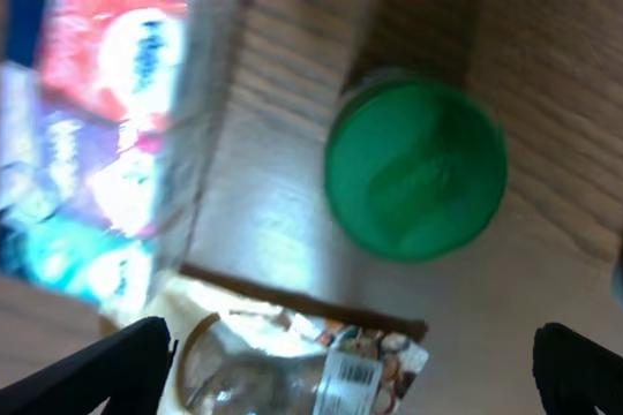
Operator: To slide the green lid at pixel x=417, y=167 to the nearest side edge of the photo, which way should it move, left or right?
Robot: Right
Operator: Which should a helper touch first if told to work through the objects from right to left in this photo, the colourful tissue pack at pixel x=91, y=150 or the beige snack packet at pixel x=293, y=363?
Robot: The beige snack packet
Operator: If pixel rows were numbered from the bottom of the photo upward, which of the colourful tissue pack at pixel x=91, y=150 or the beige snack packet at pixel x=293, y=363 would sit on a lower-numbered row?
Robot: The beige snack packet
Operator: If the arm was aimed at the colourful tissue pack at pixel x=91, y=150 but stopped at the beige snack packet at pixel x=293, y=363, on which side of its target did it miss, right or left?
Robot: Right
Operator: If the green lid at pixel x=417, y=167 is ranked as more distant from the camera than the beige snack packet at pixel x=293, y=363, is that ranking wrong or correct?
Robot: Wrong
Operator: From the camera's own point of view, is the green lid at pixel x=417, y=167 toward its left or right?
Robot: Right
